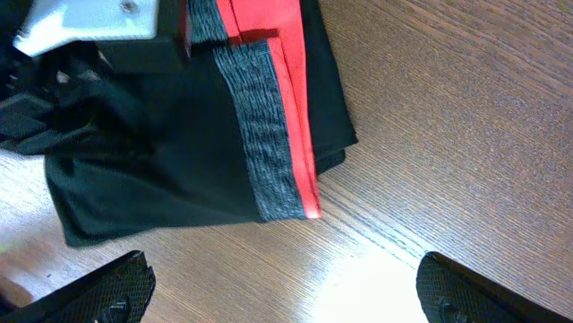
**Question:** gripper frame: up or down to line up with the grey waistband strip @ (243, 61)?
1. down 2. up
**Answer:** 2. up

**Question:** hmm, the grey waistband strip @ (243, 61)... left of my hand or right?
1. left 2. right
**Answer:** 1. left

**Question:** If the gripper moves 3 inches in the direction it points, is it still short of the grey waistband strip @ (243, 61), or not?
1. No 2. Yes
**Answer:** 2. Yes

